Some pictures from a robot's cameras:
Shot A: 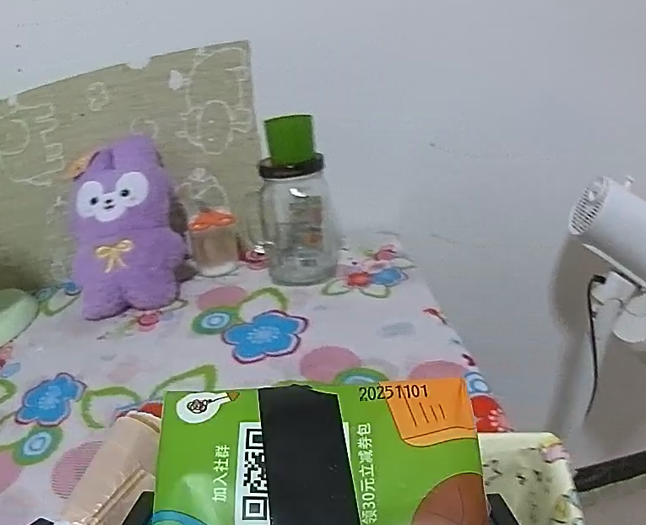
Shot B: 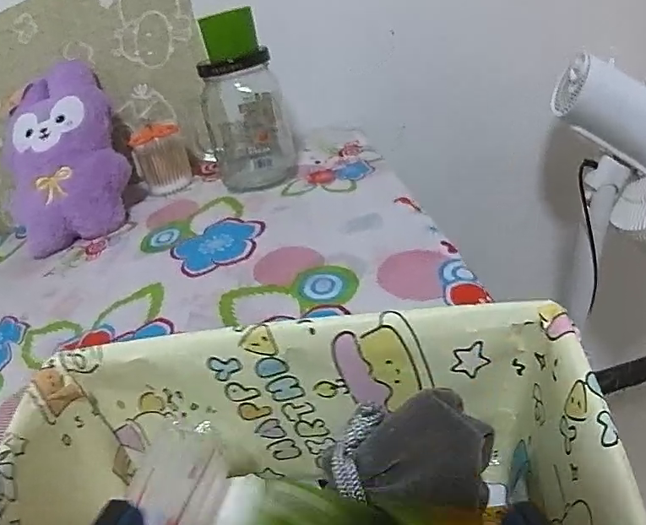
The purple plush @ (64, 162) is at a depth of 50 centimeters.
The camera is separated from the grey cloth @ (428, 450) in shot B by 15 centimeters.
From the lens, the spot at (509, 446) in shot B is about 19 centimeters away.
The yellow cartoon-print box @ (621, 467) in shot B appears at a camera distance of 11 centimeters.
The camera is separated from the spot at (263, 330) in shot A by 51 centimeters.
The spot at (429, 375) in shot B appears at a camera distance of 18 centimeters.
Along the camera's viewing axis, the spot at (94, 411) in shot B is 19 centimeters out.
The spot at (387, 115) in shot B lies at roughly 67 centimeters from the camera.
